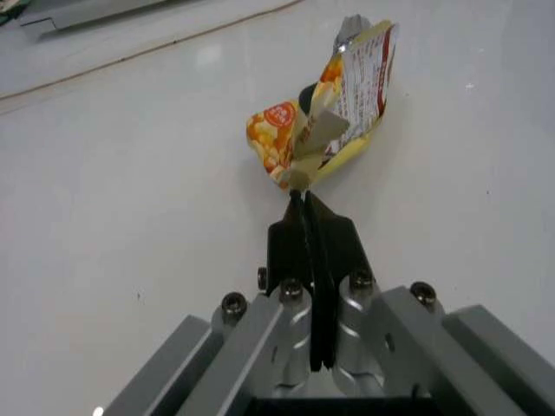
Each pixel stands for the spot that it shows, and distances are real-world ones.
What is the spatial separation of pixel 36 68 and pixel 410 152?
35.2 centimetres

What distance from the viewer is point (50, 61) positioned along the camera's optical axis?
0.929 ft

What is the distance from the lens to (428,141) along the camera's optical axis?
16.7 centimetres

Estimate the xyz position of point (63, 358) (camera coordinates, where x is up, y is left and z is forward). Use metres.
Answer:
(-0.054, 0.102, 0.133)

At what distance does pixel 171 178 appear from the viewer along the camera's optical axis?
0.181 metres

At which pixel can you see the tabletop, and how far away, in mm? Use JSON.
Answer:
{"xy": [130, 191], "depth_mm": 180}

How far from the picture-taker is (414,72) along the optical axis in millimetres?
199

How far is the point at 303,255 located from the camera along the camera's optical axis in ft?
0.336

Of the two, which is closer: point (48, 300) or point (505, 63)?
point (48, 300)

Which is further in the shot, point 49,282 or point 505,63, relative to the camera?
point 505,63

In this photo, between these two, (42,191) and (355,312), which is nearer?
(355,312)

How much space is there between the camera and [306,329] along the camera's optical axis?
0.291 feet

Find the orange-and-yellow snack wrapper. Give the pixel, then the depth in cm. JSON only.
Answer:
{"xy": [325, 113], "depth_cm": 12.9}

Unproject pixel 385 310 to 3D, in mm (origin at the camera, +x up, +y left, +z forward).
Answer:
(-21, -31, 79)

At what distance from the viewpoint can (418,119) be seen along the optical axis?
0.581ft

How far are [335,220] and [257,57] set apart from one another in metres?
0.161

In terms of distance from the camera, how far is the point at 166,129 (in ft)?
0.674

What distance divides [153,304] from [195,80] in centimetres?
14.8

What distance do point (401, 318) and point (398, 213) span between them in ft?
0.269
